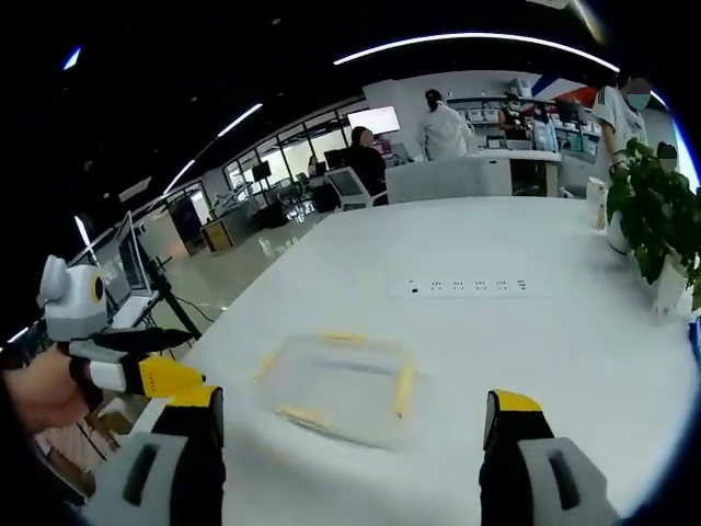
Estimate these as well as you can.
In this picture, how far from the camera is point (344, 187)? Reply in plain English.
2119 mm or so.
Please tell me the depth of point (429, 285) as seen from the camera. Reply in plain English.
Close to 422 mm.
how far away is point (385, 455) from the camera in this shot
Reply in plain English.
197 mm from the camera.
How far away from the viewer does the container at (334, 378) sit? Reply in plain English.
Depth: 310 mm.
Work out how far point (240, 127) is from the camera's viewpoint. Reply in plain English.
I'd say 4147 mm.
